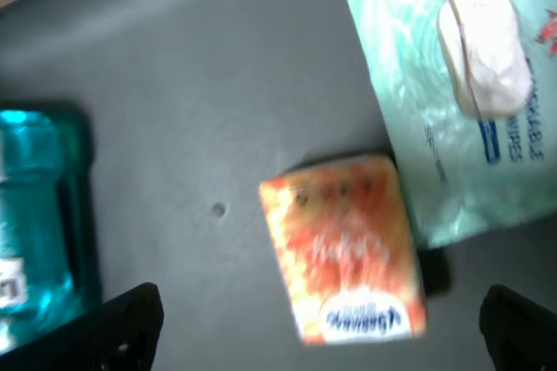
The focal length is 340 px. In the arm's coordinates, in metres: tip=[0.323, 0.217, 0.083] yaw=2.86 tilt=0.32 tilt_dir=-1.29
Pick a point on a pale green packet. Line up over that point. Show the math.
Pale green packet: pixel (492, 173)
Where the gripper would land: (333, 256)
Error right in the picture ≈ 0.058 m
Error up in the picture ≈ 0.032 m
Picture right, in the arm's axes = (cos(yaw), sin(yaw)) = (cos(2.86), sin(2.86)) = (-0.961, 0.278)
Picture up, in the arm's axes = (-sin(yaw), cos(yaw)) = (-0.278, -0.961)
Move = error right × picture right + error up × picture up = 0.058 × (-0.961, 0.278) + 0.032 × (-0.278, -0.961) = (-0.065, -0.015) m
New position = tip + move = (0.323, 0.217) + (-0.065, -0.015) = (0.258, 0.202) m
Distance to move = √((-0.065)² + (-0.015)²) = 0.067 m
Lined up to begin with (within 0.02 m)? 0.067 ≥ 0.02, so no
